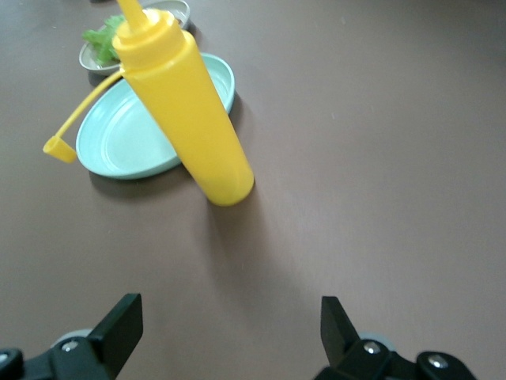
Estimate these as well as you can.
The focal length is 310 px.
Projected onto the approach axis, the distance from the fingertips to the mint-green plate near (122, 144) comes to 20.9 centimeters.
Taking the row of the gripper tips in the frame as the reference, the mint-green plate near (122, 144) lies above it.
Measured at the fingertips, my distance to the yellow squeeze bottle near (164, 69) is 13.2 centimeters.
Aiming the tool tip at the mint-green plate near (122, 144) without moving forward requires 14.4 centimeters to the left and 9.2 centimeters up.
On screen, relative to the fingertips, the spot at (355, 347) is lower.
